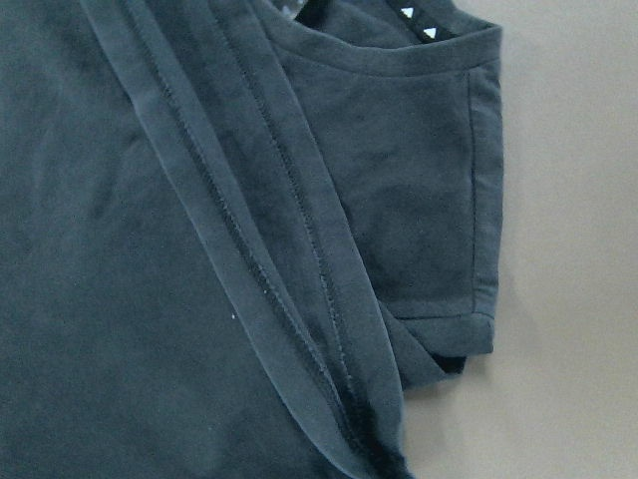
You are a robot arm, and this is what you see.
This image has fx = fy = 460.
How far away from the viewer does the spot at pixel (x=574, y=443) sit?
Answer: 21.1 cm
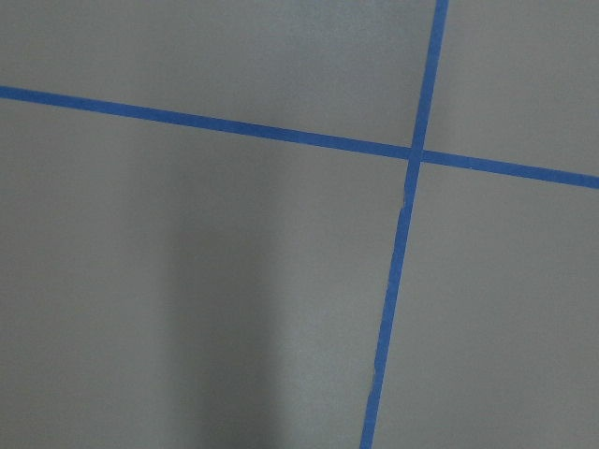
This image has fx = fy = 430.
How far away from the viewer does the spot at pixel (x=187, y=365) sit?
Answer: 36.9 cm
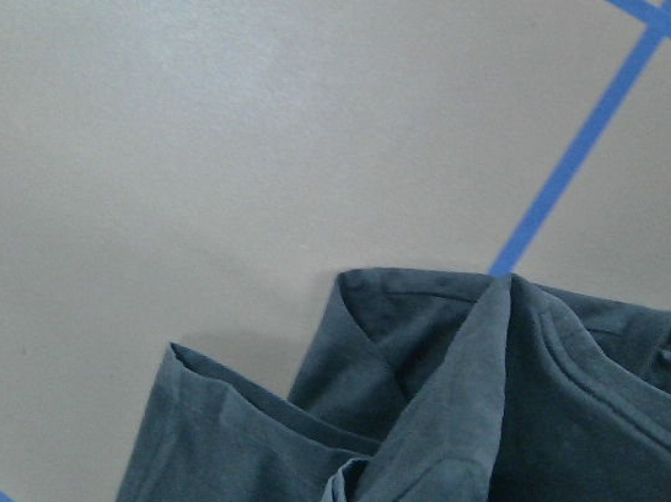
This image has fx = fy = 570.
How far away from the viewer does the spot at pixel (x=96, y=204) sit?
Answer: 30.4 cm
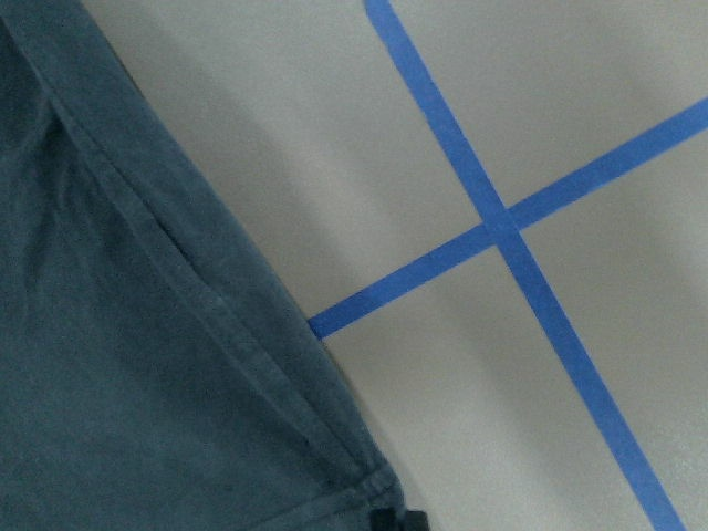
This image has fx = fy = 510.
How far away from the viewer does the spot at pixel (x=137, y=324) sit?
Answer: 21.4 cm
